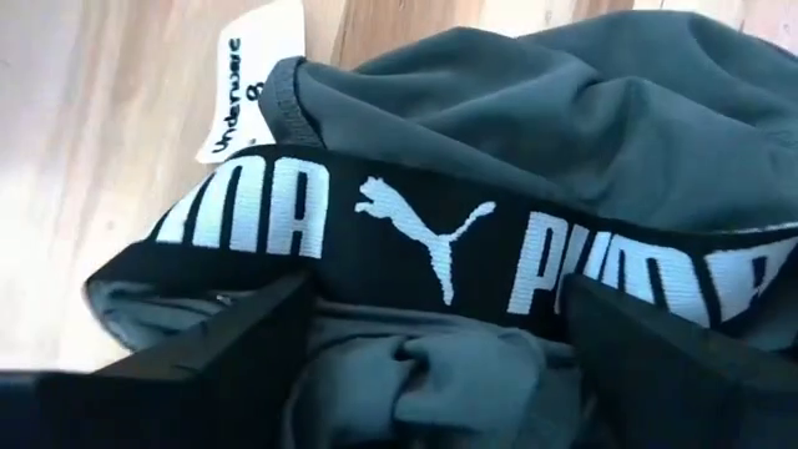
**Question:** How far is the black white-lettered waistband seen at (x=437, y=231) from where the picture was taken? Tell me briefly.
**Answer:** Estimated at 10 centimeters.

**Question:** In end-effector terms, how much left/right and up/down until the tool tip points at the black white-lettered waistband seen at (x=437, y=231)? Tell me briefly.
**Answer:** 0 centimeters left and 2 centimeters up, roughly.

